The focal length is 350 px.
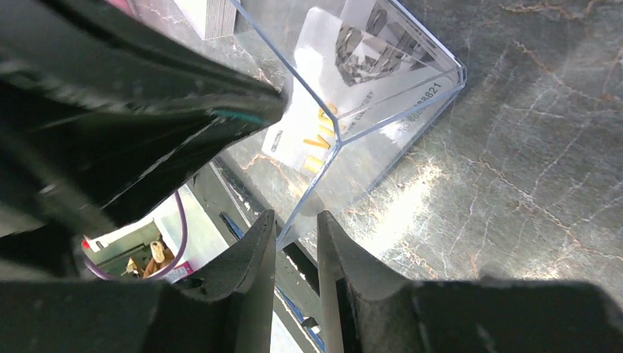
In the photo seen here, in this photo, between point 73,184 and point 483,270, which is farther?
point 483,270

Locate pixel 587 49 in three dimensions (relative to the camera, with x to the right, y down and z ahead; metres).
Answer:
(0.072, -0.033, 0.093)

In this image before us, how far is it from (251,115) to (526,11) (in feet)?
0.31

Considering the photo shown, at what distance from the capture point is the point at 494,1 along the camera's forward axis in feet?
0.35

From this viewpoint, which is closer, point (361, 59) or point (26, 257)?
point (26, 257)

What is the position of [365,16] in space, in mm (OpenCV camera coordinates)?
(21, -64, 139)

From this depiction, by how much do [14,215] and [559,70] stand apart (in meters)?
0.14

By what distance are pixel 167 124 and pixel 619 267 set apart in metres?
0.15

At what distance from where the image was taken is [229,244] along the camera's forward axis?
415 millimetres

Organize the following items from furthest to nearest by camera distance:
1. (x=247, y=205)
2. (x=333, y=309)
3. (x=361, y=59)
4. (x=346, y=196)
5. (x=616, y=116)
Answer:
(x=247, y=205)
(x=346, y=196)
(x=361, y=59)
(x=616, y=116)
(x=333, y=309)

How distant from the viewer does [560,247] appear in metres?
0.12

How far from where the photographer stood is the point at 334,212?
0.717ft

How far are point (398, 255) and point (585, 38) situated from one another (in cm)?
12.5

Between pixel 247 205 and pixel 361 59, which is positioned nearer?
pixel 361 59

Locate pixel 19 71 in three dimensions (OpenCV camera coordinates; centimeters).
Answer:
(-5.1, -1.8, 5.9)

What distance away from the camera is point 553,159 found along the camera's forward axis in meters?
0.11

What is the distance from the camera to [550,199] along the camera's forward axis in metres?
0.12

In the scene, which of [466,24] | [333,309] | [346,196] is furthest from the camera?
[346,196]

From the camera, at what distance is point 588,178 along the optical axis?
105 mm

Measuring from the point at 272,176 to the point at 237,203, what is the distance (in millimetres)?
96

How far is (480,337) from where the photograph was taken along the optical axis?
31mm

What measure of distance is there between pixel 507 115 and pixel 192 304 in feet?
0.37

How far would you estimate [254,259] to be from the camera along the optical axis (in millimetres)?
91
